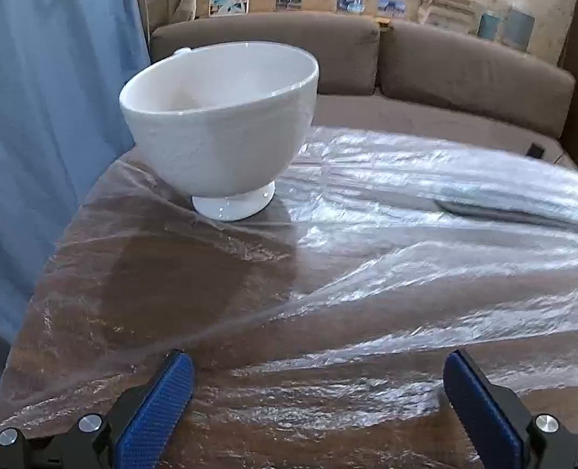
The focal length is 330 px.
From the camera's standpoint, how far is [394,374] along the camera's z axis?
11.2 cm

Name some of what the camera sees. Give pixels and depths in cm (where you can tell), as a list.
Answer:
- thin clear plastic sheet (373, 295)
- white footed bowl (222, 133): 11.4 cm

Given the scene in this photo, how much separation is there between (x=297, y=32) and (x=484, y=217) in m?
1.29

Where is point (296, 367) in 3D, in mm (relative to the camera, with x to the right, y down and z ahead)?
(2, 49, 116)

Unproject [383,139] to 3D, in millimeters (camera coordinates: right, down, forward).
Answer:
(65, -68, 221)

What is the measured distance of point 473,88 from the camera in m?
1.21

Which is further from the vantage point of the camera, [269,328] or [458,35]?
[458,35]

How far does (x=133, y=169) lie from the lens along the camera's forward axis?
0.20 m

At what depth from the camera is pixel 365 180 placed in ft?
0.62

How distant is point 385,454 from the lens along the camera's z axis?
0.09 metres

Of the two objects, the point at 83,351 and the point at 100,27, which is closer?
the point at 83,351

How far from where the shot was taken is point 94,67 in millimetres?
900

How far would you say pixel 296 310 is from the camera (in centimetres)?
13.2

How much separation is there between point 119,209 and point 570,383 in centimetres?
25.6

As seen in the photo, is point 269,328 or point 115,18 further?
point 115,18

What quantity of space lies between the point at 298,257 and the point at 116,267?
92 mm

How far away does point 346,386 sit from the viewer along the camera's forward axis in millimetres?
110

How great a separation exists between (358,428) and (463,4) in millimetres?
1735
